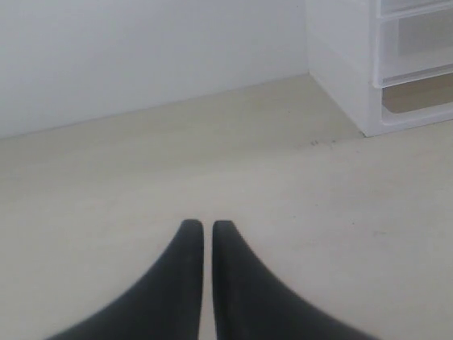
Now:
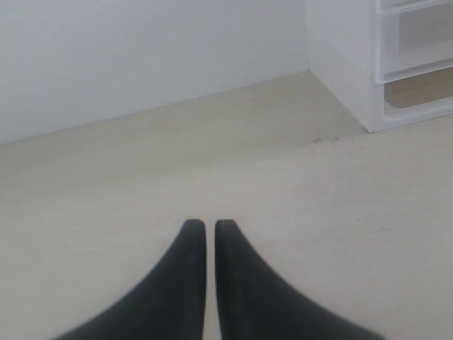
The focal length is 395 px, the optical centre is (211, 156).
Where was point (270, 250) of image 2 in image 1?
[267, 252]
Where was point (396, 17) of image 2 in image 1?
[395, 22]
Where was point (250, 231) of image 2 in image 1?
[247, 233]
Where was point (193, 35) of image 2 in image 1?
[193, 35]
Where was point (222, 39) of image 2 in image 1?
[221, 40]
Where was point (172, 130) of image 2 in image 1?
[169, 130]
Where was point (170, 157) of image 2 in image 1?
[167, 157]
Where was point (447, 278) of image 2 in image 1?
[443, 283]
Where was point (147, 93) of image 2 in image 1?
[145, 93]
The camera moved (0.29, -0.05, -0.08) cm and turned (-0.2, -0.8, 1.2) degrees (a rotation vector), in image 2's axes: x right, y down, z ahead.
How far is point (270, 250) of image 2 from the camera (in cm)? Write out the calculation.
In image 1: (267, 252)
Lens distortion: small
With the camera's turn undone = (267, 252) rotated by (0.2, 0.8, -1.2) degrees = (275, 249)
Parallax in x = 275 - 270 = 5 px, too small to triangulate
Depth ~ 28.8 cm
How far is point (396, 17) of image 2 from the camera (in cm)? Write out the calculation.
In image 1: (395, 22)
Lens distortion: small
With the camera's turn undone = (395, 22) rotated by (0.2, 0.8, -1.2) degrees = (399, 16)
Parallax in x = 399 - 396 = 3 px, too small to triangulate
Depth ~ 35.0 cm
